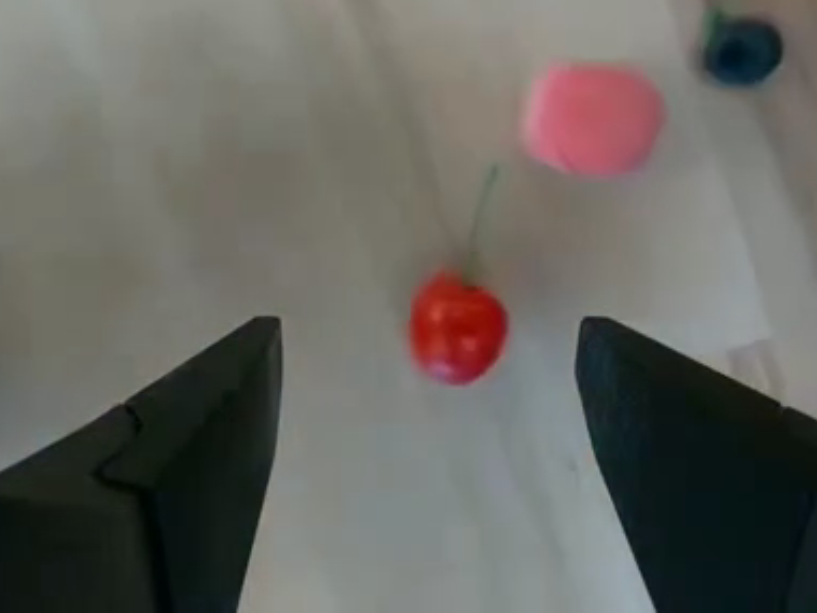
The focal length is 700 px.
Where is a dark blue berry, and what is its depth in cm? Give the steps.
Location: (740, 48)
Edges: (705, 41), (779, 63)
Apparent size = sqrt((779 - 705)^2 + (63 - 41)^2) = 77 px
Actual size ≈ 1.6 cm
Depth = focal length * actual size / apparent size = 700 * 1.6 / 77 = 14.5 cm
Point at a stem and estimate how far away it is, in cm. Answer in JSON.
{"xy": [480, 218], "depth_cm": 17.0}
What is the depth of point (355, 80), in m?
0.166
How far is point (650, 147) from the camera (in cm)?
15.0
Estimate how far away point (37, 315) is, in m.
0.183
